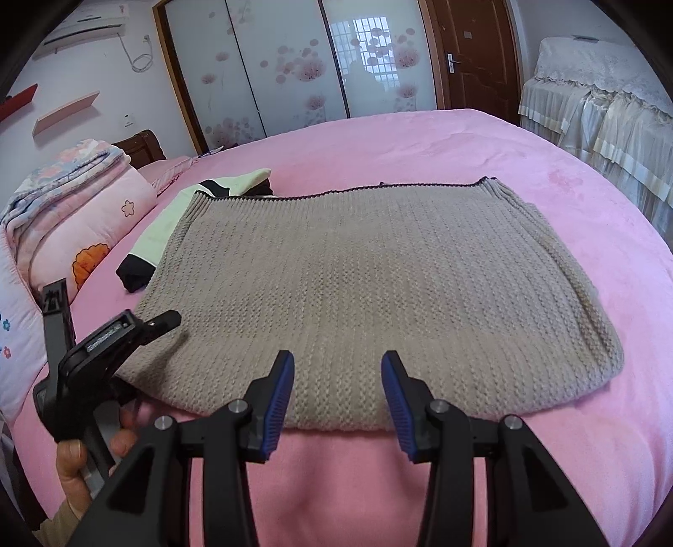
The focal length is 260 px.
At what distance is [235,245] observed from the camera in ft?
1.007

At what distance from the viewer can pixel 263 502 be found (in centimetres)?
12.0

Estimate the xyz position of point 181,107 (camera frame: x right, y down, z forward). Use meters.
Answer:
(-1.395, -1.639, 1.547)

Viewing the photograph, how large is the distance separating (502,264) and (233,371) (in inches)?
10.32

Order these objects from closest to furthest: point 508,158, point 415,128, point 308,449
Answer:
point 308,449
point 508,158
point 415,128

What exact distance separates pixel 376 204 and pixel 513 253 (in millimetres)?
180

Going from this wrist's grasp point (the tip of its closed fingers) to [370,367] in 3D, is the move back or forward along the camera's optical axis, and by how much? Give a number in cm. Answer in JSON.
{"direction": "forward", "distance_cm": 4.1}

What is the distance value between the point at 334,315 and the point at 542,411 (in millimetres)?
185

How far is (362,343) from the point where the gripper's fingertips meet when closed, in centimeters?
6.2

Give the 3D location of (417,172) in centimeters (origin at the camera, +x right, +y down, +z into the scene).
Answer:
(15.3, -22.5, 43.9)

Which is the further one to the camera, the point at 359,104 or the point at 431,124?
the point at 359,104

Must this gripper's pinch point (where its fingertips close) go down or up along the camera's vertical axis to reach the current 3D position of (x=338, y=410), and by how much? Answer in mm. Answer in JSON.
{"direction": "down", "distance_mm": 42}

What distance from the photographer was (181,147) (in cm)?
168.0

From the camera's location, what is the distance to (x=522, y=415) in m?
0.126

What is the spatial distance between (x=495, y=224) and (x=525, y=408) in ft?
0.692

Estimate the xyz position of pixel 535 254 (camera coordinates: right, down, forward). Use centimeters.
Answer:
(21.1, -3.8, 21.3)

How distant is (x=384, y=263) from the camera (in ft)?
0.800

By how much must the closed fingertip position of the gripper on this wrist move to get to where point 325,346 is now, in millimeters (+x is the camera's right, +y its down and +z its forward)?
(-10, 6, 62)

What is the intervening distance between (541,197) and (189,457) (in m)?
0.503

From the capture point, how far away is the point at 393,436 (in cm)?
14.3

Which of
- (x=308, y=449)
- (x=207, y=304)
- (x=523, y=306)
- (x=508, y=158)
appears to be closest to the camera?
(x=308, y=449)

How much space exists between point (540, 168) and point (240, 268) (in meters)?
0.613

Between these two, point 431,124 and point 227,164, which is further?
point 227,164

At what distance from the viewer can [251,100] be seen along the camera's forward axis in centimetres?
160.1

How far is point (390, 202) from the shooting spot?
1.029 feet

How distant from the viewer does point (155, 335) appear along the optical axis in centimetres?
18.9

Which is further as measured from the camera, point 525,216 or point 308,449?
point 525,216
